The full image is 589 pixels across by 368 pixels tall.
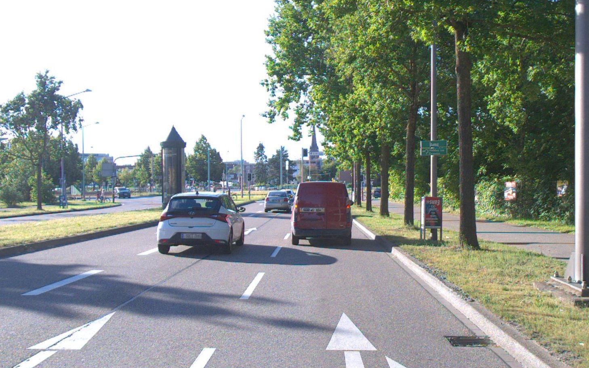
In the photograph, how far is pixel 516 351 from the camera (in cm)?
632

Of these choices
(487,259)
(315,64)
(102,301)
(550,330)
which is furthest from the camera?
(315,64)

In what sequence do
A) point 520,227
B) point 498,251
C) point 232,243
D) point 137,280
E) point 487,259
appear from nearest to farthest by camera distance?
point 137,280 → point 487,259 → point 498,251 → point 232,243 → point 520,227

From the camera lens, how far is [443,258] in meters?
12.6

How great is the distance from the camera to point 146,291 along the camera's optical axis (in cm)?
1017

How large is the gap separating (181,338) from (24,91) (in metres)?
50.1

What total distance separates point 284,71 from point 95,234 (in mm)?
13909

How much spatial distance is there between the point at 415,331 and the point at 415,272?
5170 millimetres

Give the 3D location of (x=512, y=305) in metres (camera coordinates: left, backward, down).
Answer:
(-2.62, -7.70, 1.39)

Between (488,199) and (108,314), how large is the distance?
26.3 meters

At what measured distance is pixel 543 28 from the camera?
12.8 metres

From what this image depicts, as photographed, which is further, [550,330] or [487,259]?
[487,259]

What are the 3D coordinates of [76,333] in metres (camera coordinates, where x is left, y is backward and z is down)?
(2.33, -7.14, 1.53)

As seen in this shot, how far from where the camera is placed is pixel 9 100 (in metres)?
52.9

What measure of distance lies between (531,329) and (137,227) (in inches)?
841

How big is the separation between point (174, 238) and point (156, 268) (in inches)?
63.7

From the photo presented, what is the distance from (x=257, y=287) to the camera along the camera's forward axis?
34.4 ft

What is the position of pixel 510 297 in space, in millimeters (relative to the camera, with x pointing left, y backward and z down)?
(-2813, -8346, 1404)

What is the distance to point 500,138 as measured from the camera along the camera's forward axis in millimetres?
32074

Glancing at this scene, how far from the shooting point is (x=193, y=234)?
14.8 meters

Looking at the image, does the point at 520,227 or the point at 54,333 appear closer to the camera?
the point at 54,333

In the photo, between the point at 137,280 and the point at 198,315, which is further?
the point at 137,280

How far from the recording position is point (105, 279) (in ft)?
37.1
